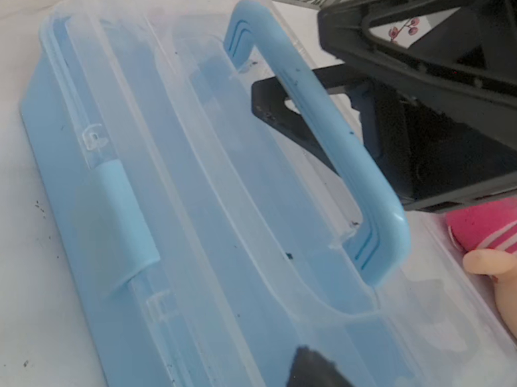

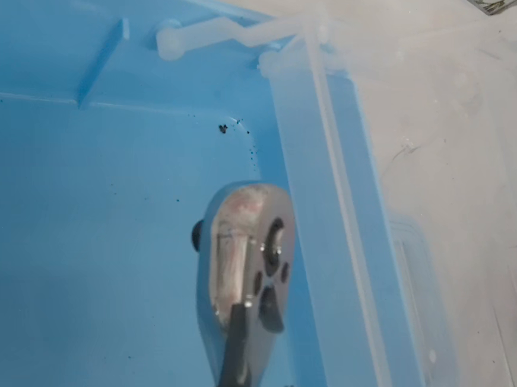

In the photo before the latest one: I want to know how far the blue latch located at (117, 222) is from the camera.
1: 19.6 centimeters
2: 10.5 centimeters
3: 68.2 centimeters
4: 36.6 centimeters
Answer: 1: 19.6 centimeters
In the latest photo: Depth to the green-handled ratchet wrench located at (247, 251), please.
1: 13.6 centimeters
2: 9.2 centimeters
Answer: 2: 9.2 centimeters
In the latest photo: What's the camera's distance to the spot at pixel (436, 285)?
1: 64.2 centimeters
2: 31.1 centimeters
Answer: 2: 31.1 centimeters
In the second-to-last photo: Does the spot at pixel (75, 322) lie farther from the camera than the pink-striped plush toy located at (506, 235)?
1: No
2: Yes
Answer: 1: No
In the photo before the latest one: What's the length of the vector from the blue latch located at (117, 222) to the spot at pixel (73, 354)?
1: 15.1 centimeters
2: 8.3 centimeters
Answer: 2: 8.3 centimeters
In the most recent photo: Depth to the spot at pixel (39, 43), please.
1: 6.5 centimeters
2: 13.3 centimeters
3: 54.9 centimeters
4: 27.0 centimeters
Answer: 2: 13.3 centimeters
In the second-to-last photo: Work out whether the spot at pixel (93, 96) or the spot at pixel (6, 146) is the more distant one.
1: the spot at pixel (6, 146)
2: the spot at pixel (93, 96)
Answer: 1: the spot at pixel (6, 146)
